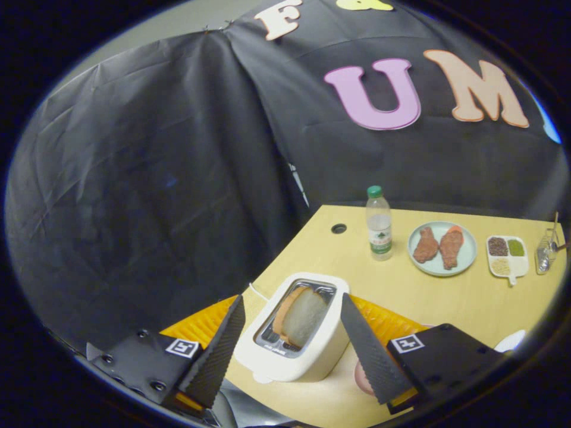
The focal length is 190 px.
- How far does the camera sit from pixel [411, 312]?
- 291mm
- How far does the camera sit from pixel [177, 339]?
- 63mm
- How far does the camera sit from pixel [128, 206]?
- 477mm
